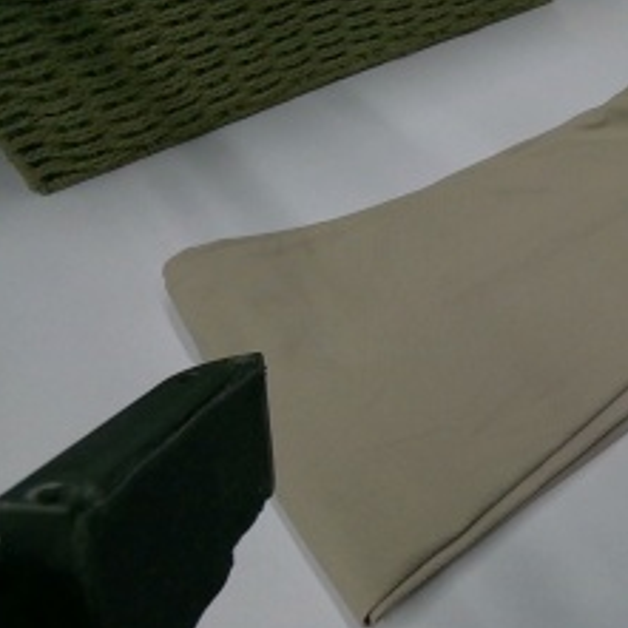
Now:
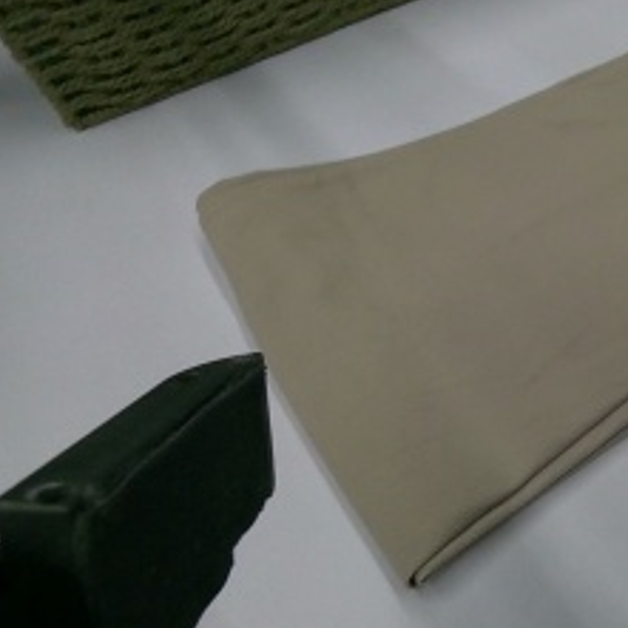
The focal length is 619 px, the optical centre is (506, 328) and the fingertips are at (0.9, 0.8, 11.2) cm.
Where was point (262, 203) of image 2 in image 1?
[226, 269]
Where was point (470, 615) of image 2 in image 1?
out of view
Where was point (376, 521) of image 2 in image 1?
[334, 567]
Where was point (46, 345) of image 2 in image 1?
[16, 406]
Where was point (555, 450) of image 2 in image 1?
[496, 495]
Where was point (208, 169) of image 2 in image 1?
[173, 234]
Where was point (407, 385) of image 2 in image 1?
[363, 438]
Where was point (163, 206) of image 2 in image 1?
[129, 271]
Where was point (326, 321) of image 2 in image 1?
[288, 381]
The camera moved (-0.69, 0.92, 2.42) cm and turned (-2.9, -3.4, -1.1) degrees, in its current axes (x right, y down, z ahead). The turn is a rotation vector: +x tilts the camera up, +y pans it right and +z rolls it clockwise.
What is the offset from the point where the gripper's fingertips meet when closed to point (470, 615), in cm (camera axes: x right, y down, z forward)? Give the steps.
Match in image 1: out of view, so can't triangulate
Estimated depth: about 16.7 cm
Right of the camera = (x - centre x) * depth / focal length = (470 - 506) * 16.7 / 619 = -1.0 cm
Down from the camera = (y - centre y) * depth / focal length = (615 - 328) * 16.7 / 619 = 7.7 cm
From the fingertips = (right, down, depth) - fingertips = (-1.0, 7.7, 16.7) - (0.9, 0.8, 11.2) = (-1.9, 6.9, 5.5) cm
Between the fingers? no
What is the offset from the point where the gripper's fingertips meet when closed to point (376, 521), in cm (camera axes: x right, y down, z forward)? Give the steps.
Match in image 1: (334, 567)
Lens distortion: small
Without the rotation = (334, 567) rotated by (2.9, 3.4, 1.1) degrees = (372, 526)
Disparity in y = 526 - 521 = 5 px, too small to triangulate
Estimated depth: about 18.2 cm
Right of the camera = (x - centre x) * depth / focal length = (376 - 506) * 18.2 / 619 = -3.8 cm
Down from the camera = (y - centre y) * depth / focal length = (521 - 328) * 18.2 / 619 = 5.7 cm
From the fingertips = (right, down, depth) - fingertips = (-3.8, 5.7, 18.2) - (0.9, 0.8, 11.2) = (-4.7, 4.9, 7.0) cm
Between the fingers? no
